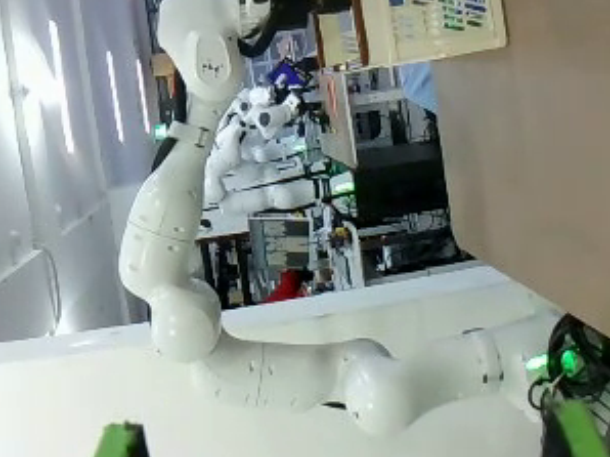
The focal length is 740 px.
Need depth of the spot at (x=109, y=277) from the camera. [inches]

213.4

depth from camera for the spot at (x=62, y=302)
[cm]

428.1

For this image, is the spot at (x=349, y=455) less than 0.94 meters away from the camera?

No

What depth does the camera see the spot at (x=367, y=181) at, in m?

3.428

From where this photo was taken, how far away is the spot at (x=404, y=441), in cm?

220.8

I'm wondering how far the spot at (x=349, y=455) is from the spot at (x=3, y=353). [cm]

109.8

